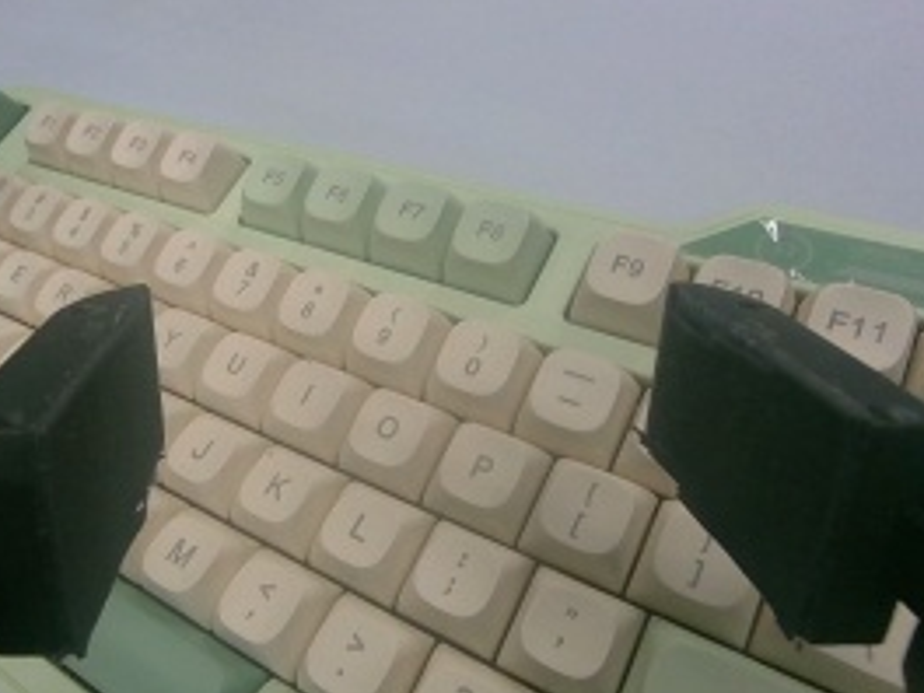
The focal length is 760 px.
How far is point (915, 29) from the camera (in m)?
0.212
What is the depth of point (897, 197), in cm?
18.2
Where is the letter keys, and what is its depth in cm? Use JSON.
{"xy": [383, 428], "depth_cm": 14.3}
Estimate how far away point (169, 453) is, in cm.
15.4
